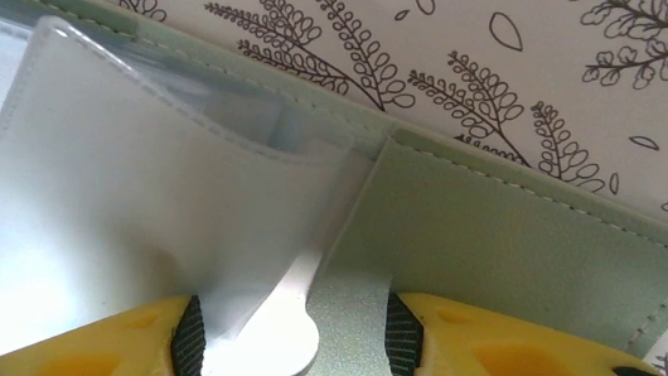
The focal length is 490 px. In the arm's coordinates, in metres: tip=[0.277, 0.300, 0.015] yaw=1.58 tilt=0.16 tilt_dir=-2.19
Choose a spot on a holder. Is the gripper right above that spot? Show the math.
Holder: pixel (490, 242)
Where the gripper would land: (298, 310)
Error right in the image ≈ 0.034 m
Error up in the image ≈ 0.016 m
Image right, in the arm's axes = (cos(yaw), sin(yaw)) = (cos(1.58), sin(1.58)) = (-0.009, 1.000)
Image up, in the arm's axes = (-sin(yaw), cos(yaw)) = (-1.000, -0.009)
Move = error right · image right + error up · image up = 0.034 · (-0.009, 1.000) + 0.016 · (-1.000, -0.009) = (-0.016, 0.034) m
New position = tip + move = (0.277, 0.300) + (-0.016, 0.034) = (0.261, 0.334) m
Length of the move = √((-0.016)² + 0.034²) = 0.038 m
Lined up (within 0.02 m)? 0.038 ≥ 0.02, so no
